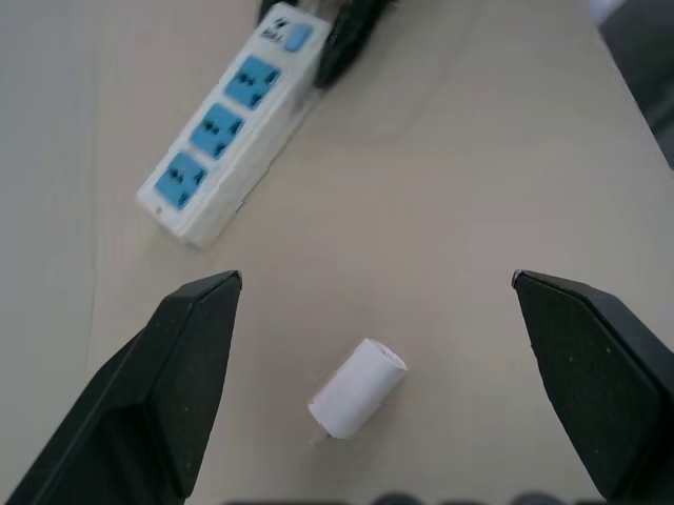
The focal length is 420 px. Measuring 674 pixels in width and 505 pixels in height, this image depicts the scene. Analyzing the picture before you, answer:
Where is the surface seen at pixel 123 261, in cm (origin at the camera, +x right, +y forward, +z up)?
(-17.0, 33.0, -0.6)

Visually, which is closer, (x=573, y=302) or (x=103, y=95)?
(x=573, y=302)

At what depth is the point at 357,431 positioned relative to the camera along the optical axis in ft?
0.745

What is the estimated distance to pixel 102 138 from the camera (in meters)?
0.374

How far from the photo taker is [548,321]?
8.7 cm

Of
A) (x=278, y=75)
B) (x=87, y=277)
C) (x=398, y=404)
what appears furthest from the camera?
(x=87, y=277)

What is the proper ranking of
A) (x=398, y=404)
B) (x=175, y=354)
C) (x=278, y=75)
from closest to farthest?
(x=175, y=354) → (x=398, y=404) → (x=278, y=75)

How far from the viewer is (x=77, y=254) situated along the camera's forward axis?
1.156 feet

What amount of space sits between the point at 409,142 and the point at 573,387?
0.208 metres

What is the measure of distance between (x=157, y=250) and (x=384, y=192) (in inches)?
7.16

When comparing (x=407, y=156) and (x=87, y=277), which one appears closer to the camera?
(x=407, y=156)

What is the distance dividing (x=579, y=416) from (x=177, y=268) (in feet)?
0.935

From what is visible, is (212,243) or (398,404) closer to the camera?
(398,404)

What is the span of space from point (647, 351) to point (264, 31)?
0.299 m

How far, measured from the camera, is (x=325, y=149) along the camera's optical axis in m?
0.285

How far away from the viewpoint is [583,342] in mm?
74

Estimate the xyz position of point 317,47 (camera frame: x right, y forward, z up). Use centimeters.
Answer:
(-1.2, 27.2, 13.6)

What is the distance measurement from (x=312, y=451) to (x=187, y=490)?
17.7 cm

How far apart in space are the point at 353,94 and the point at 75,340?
0.948 feet

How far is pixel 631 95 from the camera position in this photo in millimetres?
221

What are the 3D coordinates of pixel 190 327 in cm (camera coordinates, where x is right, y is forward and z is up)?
(-2.5, 7.1, -1.3)

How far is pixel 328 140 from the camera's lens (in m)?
0.286

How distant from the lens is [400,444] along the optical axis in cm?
21.8
